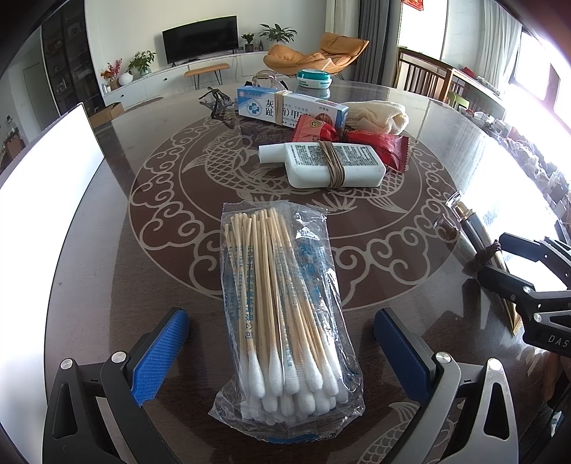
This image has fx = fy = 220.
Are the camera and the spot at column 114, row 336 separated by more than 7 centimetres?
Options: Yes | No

Yes

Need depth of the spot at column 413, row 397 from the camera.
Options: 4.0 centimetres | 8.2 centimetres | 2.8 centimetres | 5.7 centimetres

5.7 centimetres

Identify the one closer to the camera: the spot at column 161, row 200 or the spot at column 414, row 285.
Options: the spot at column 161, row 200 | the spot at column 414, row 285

the spot at column 414, row 285

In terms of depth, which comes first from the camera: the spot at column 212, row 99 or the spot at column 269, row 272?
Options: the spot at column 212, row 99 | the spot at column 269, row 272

the spot at column 269, row 272

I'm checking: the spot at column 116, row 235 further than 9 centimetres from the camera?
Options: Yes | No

Yes

